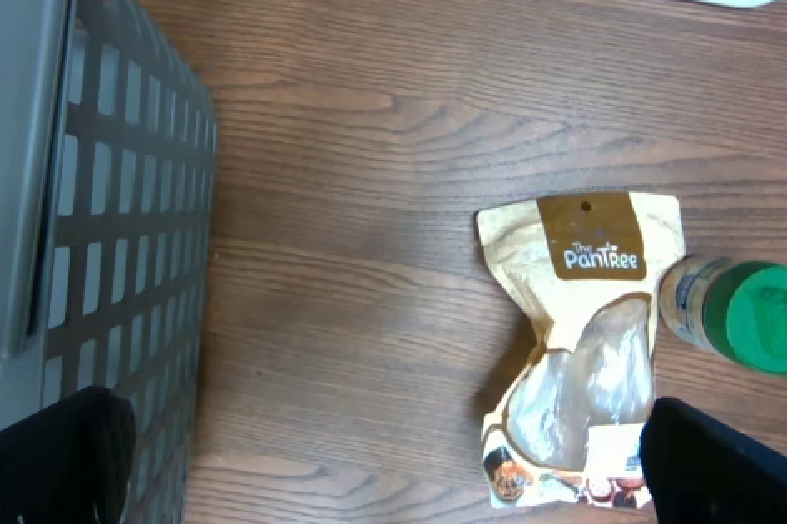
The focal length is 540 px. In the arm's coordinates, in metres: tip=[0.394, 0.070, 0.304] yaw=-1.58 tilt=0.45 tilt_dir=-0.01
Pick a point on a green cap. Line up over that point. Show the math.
Green cap: pixel (771, 308)
Where the gripper would land: (381, 270)
Gap right in the picture ≈ 0.233 m
Gap up in the picture ≈ -0.014 m
Picture right, in the arm's axes = (cos(yaw), sin(yaw)) = (cos(-1.58), sin(-1.58)) = (-0.009, -1.000)
Picture up, in the arm's axes = (-sin(yaw), cos(yaw)) = (1.000, -0.009)
Move = gap right × picture right + gap up × picture up = 0.233 × (-0.009, -1.000) + (-0.014) × (1.000, -0.009) = (-0.016, -0.233) m
Goal = tip + move = (0.394, 0.070) + (-0.016, -0.233) = (0.378, -0.163) m
Length of the move = √((-0.016)² + (-0.233)²) = 0.234 m
Lined up before moving (within 0.02 m)? 0.234 ≥ 0.02, so no
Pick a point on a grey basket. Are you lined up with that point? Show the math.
Grey basket: pixel (32, 120)
Where the gripper would land: (381, 270)
Gap right in the picture ≈ -0.084 m
Gap up in the picture ≈ 0.058 m
Picture right, in the arm's axes = (cos(yaw), sin(yaw)) = (cos(-1.58), sin(-1.58)) = (-0.009, -1.000)
Picture up, in the arm's axes = (-sin(yaw), cos(yaw)) = (1.000, -0.009)
Move = gap right × picture right + gap up × picture up = -0.084 × (-0.009, -1.000) + 0.058 × (1.000, -0.009) = (0.059, 0.083) m
Goal = tip + move = (0.394, 0.070) + (0.059, 0.083) = (0.453, 0.153) m
Length of the move = √(0.059² + 0.083²) = 0.102 m
Lined up (within 0.02 m)? 0.102 ≥ 0.02, so no
